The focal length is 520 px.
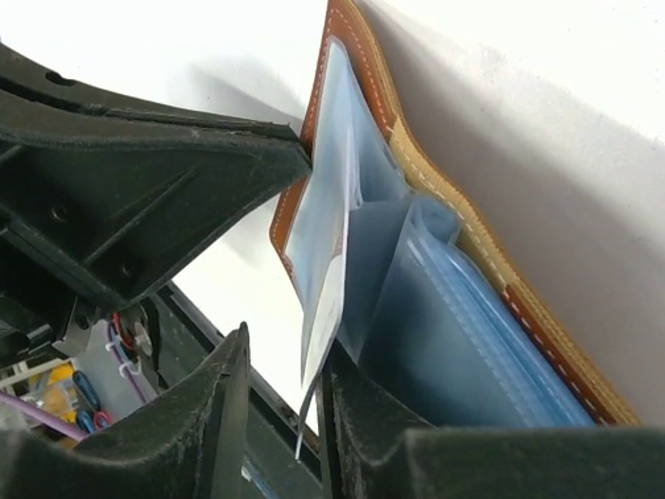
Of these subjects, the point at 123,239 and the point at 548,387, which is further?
the point at 123,239

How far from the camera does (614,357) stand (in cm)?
12.0

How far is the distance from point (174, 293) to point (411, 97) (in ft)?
0.85

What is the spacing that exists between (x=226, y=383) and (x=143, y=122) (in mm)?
94

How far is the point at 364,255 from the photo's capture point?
12.3 centimetres

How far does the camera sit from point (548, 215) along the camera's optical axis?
0.401 feet

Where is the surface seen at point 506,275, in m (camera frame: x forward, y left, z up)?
(0.110, -0.036, -0.005)

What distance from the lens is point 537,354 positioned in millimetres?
101

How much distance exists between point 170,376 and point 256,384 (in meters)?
0.14

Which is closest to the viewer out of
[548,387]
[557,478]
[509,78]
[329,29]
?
[557,478]

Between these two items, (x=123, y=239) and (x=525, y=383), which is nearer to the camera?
(x=525, y=383)

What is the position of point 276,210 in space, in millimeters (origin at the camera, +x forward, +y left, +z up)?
(200, 22, 15)

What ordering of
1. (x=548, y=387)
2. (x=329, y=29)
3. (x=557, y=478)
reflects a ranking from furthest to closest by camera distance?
(x=329, y=29), (x=548, y=387), (x=557, y=478)

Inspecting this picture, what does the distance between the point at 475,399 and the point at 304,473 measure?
199mm

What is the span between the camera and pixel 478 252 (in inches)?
4.49

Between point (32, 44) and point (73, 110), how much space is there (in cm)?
34.4

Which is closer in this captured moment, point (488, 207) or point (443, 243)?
point (443, 243)

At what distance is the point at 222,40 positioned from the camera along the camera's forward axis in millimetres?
204

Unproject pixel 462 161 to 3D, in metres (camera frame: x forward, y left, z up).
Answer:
(0.136, -0.033, 0.022)

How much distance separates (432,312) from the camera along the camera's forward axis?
0.11 m

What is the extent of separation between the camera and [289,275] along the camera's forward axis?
20.7 cm

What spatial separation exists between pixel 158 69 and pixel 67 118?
122 mm

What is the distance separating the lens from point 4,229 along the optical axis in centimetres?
14.5
